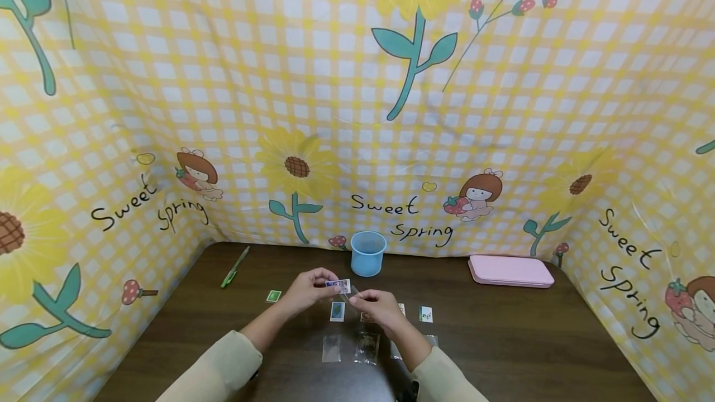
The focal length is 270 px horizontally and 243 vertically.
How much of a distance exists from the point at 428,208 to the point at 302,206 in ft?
1.013

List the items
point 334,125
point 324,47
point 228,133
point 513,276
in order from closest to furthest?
point 324,47
point 334,125
point 228,133
point 513,276

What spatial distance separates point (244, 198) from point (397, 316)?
1.437ft

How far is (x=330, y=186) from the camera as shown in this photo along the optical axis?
0.599 metres

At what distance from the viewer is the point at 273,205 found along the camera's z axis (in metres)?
0.662

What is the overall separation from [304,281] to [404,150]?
0.340 meters

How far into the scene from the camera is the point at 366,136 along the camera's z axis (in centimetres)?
51.4

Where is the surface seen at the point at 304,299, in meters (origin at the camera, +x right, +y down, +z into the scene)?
(-0.113, 0.193, 0.481)

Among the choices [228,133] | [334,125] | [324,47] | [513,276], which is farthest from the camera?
[513,276]

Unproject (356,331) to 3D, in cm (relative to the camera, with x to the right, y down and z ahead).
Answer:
(-2.6, 31.0, 58.4)

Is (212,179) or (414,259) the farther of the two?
(414,259)

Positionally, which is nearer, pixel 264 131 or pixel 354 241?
pixel 264 131

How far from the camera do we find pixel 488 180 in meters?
0.602

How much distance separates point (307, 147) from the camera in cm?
53.6

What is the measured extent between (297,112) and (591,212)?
0.752m

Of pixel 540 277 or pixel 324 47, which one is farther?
pixel 540 277

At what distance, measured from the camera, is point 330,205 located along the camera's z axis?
647 millimetres

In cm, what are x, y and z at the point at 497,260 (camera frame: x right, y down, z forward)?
(35.5, 18.3, 75.2)

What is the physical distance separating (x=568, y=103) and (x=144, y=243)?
0.887m

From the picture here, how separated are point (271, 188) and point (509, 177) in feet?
1.761

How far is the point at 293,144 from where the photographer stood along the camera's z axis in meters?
0.540

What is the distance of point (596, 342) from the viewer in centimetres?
60.3

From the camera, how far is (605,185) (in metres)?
0.639
